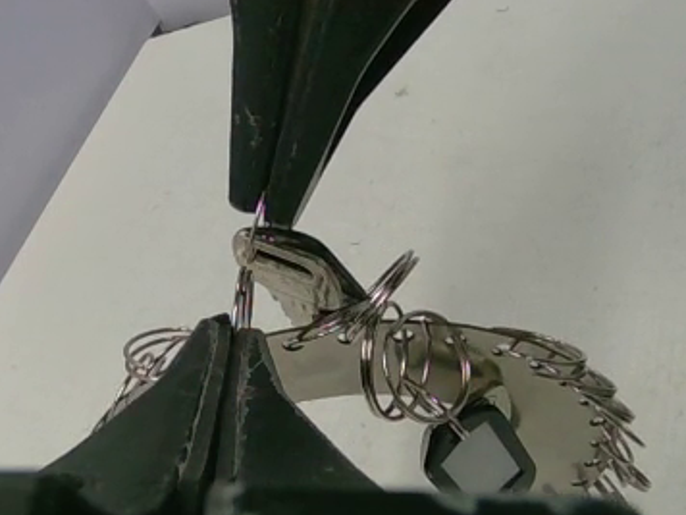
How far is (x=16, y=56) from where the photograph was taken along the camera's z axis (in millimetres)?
740

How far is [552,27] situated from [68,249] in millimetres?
449

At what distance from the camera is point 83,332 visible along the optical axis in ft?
1.944

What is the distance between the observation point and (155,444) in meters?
0.085

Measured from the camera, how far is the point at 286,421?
9.5 cm

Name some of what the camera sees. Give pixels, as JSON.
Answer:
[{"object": "black tag", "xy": [473, 452]}]

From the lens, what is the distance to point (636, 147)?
45.7 centimetres

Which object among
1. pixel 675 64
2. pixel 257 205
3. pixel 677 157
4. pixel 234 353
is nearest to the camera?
pixel 234 353

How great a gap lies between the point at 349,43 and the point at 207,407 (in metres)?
0.059

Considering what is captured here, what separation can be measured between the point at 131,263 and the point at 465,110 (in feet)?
0.961

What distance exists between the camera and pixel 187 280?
57.2 cm

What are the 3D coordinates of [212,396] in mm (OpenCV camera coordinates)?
(-18, 19, 103)

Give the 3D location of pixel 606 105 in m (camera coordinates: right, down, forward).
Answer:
(0.162, -0.094, 0.488)

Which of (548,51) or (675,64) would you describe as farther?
(548,51)

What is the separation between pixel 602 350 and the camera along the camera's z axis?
0.390 m

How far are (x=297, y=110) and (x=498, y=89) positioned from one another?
44.2 cm

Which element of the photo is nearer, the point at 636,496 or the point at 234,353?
the point at 234,353

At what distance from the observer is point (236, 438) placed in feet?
0.291
